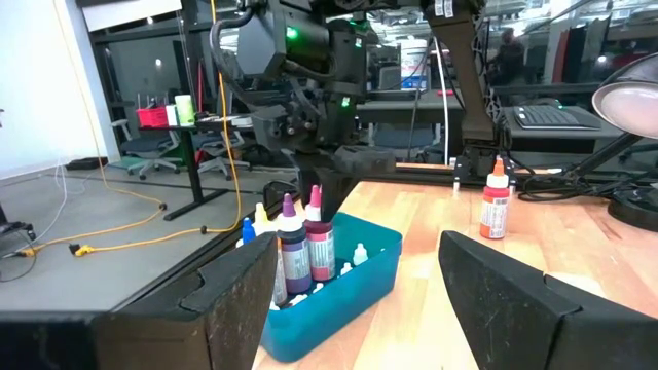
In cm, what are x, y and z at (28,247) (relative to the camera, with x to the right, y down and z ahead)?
(-230.7, 44.5, 250.2)

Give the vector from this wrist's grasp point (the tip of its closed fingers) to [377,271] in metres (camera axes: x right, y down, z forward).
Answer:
(0.039, 0.070, 0.248)

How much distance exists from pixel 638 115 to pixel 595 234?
6.99 inches

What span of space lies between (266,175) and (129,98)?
90.17 inches

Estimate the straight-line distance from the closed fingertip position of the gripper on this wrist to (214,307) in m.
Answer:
0.058

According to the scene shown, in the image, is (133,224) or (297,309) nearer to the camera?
(297,309)

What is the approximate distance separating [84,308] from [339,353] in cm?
204.7

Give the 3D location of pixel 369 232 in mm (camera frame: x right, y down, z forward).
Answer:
(47, 55, 414)

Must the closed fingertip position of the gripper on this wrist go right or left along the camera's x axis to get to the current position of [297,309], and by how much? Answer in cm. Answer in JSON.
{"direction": "left", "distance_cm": 4.0}

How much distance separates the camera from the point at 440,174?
794mm

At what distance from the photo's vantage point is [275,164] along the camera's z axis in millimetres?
3917

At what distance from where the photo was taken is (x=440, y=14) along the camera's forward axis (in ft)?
1.673

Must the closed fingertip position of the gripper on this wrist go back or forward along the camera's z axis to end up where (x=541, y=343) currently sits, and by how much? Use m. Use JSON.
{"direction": "back", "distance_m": 0.047}

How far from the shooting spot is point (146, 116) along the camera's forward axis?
2797 mm

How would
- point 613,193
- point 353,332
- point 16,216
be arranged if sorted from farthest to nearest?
point 16,216 → point 613,193 → point 353,332

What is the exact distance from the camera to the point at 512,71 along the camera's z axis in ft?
9.831

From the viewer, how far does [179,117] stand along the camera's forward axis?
8.852ft

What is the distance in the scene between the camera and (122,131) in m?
4.641

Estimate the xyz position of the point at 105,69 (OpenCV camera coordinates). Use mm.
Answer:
(-3008, -1583, 4371)

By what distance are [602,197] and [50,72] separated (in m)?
5.406

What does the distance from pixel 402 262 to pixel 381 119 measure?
2.409 ft

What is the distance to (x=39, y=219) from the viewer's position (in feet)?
9.689

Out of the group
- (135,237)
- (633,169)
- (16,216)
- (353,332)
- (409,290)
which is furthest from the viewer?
(16,216)

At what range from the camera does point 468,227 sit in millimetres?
548

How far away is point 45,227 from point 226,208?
148.9 cm

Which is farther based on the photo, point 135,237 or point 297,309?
point 135,237

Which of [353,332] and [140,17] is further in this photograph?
[140,17]
